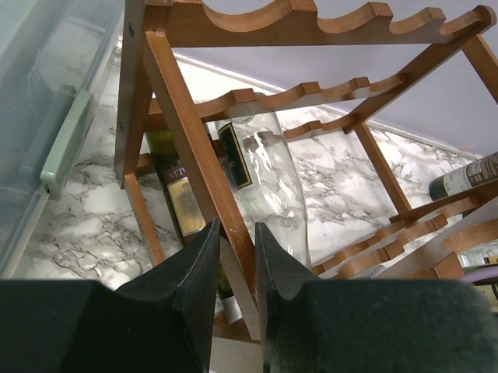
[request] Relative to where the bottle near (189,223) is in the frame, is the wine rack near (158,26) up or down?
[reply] Up
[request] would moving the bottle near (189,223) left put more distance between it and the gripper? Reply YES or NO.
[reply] YES
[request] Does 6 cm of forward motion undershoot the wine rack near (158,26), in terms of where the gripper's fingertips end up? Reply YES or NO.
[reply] YES
